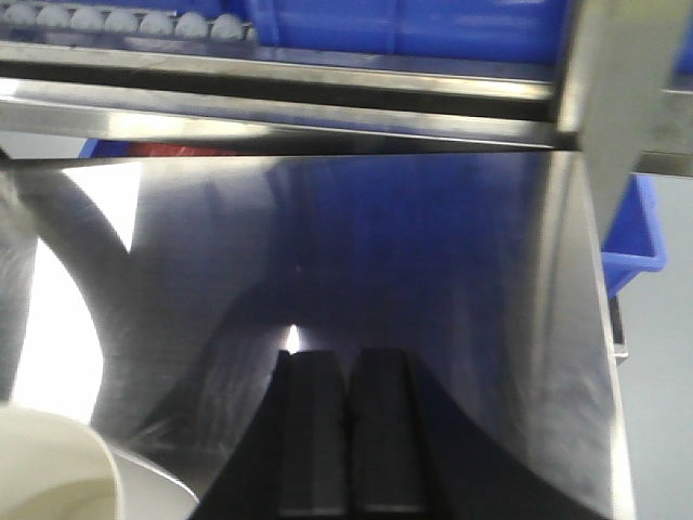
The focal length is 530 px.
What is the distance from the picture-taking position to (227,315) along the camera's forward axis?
382 millimetres

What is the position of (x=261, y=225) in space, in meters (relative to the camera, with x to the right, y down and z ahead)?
(-0.068, -0.013, 0.422)

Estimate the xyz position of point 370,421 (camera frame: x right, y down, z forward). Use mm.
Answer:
(4, 30, 91)

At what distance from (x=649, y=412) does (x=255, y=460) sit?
115.1 cm

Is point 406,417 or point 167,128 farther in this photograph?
point 167,128

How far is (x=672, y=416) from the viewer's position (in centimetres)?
101.3

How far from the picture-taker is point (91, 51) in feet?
1.593

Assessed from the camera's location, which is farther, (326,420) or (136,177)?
(136,177)

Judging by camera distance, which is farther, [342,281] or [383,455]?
[342,281]

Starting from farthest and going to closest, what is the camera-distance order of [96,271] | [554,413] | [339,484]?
[96,271], [554,413], [339,484]

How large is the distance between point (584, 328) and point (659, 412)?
86.6 cm

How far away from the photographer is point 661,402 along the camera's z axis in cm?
102.7

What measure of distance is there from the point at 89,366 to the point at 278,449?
330 millimetres

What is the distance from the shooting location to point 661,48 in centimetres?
34.9

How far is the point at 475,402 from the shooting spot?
12.64 inches

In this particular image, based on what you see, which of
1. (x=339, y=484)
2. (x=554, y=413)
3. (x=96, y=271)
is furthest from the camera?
(x=96, y=271)

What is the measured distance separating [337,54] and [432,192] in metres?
0.152

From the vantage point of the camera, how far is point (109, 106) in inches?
19.28

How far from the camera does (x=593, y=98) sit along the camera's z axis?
1.292 ft

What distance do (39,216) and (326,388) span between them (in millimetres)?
438

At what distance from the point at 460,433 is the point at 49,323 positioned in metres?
0.378

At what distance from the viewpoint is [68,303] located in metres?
0.394

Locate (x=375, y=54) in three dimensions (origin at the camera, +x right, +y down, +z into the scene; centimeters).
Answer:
(2.4, -16.2, 46.4)
